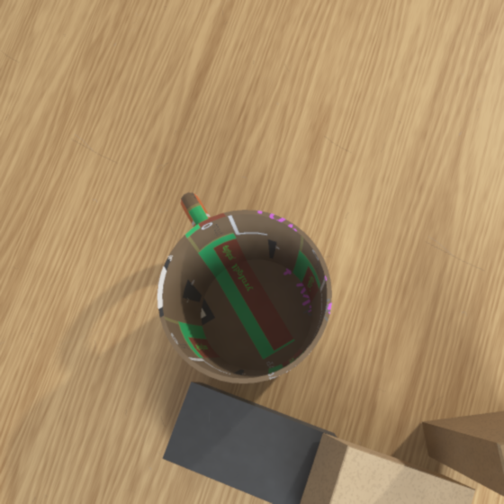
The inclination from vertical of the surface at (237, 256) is 7 degrees.
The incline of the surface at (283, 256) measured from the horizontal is 84 degrees.
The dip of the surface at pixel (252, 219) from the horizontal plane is 88 degrees.
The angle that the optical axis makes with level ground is 76 degrees.
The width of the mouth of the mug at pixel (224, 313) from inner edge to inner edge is 3 inches.
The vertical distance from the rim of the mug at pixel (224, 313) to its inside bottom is 3 inches.
